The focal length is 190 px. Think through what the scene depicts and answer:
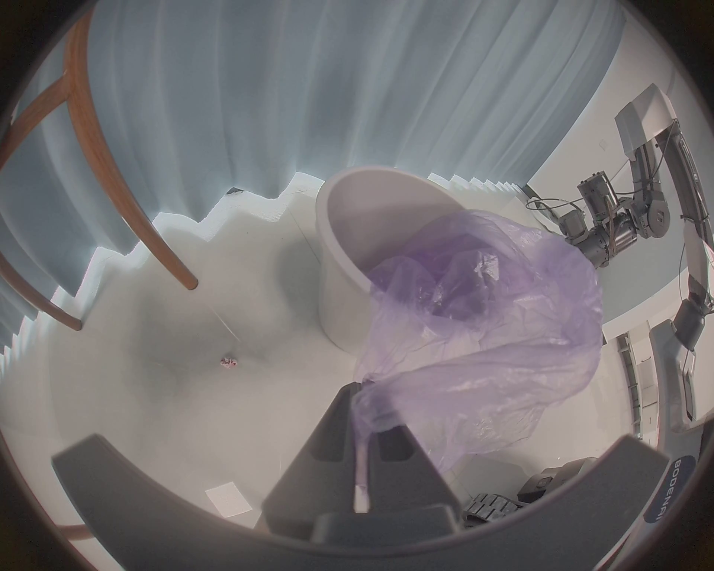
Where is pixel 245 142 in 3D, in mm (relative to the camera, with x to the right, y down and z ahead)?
(-242, -314, 316)

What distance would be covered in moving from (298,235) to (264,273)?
13.5 cm

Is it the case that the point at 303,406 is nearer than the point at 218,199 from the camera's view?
Yes

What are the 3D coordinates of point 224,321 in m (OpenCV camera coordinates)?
(-0.252, 0.064, 0.317)

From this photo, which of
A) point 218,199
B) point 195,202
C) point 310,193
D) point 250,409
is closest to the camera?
point 250,409

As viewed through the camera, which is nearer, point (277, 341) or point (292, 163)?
point (277, 341)

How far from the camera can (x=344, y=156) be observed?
45.1 cm

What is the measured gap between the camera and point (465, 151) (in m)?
0.68

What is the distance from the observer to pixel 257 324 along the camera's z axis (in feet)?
1.09

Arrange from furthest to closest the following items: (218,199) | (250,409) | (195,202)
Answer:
(218,199) > (195,202) > (250,409)

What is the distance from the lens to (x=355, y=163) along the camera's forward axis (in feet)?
2.00

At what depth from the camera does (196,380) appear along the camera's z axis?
0.25 meters

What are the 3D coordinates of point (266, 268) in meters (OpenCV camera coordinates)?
(-0.198, -0.042, 0.393)

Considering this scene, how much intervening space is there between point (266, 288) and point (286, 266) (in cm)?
6.7

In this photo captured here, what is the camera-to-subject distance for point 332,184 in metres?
0.18

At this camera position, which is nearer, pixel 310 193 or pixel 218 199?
pixel 218 199

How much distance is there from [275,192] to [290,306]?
0.29 m

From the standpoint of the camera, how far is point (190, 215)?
334 millimetres

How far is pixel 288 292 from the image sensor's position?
380 mm

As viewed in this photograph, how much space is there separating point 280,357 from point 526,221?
1.64 metres

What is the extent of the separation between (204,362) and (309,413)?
0.21 metres

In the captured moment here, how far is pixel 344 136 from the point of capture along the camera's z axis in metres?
0.40

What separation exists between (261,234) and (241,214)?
9.9 centimetres
